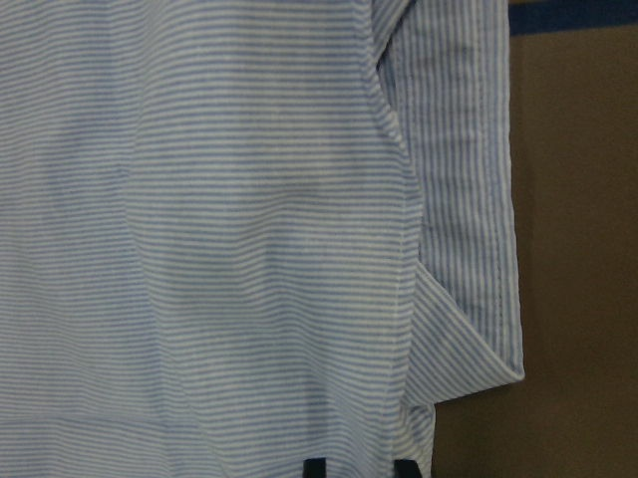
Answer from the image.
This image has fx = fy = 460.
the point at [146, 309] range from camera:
20.5 centimetres
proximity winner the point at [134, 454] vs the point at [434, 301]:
The point at [434, 301]
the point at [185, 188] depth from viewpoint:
15.3 centimetres
